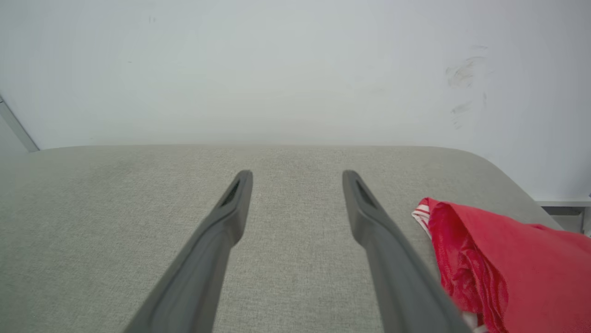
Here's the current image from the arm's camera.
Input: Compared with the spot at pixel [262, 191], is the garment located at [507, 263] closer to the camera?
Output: yes
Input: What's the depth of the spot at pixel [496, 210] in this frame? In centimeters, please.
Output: It's about 29.9 cm away.
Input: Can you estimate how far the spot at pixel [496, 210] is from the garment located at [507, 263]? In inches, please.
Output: About 6.0 in, straight-line.
